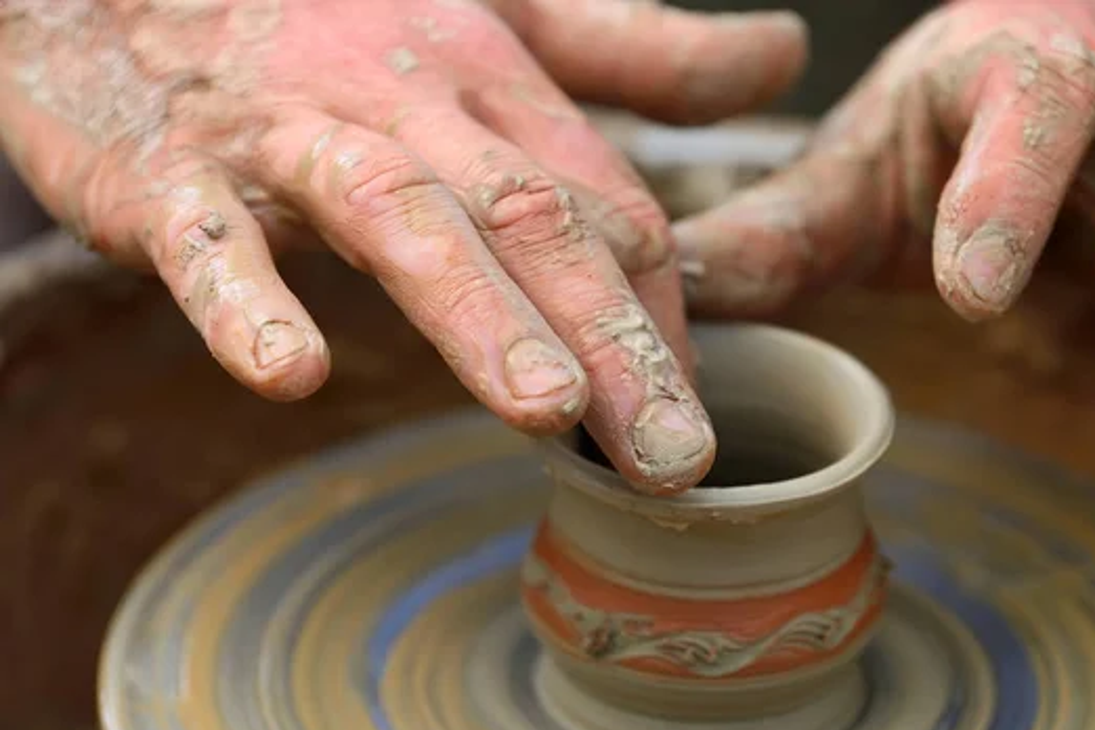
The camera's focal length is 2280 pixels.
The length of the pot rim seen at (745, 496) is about 6.2 cm.
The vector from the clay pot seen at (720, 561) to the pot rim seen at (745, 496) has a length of 1.9 cm.
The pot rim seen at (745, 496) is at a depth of 40.9 cm.
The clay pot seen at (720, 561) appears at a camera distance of 42.3 cm.
